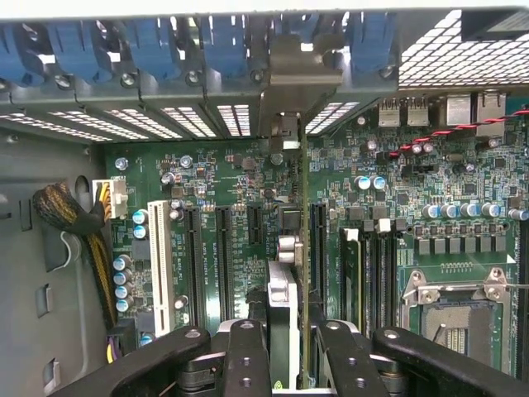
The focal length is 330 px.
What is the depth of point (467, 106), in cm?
18.5
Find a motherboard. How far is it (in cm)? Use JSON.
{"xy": [416, 229], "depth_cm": 21.7}
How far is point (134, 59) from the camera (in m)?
0.090
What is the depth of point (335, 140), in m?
0.213
